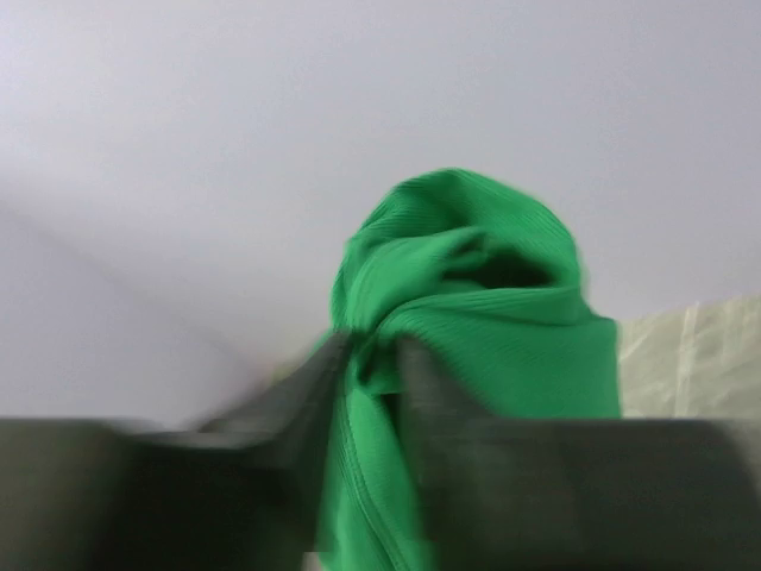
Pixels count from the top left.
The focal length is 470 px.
For the green cloth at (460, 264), what's the left/right correction for the gripper, in m? Round it. Count right as positive.
0.03
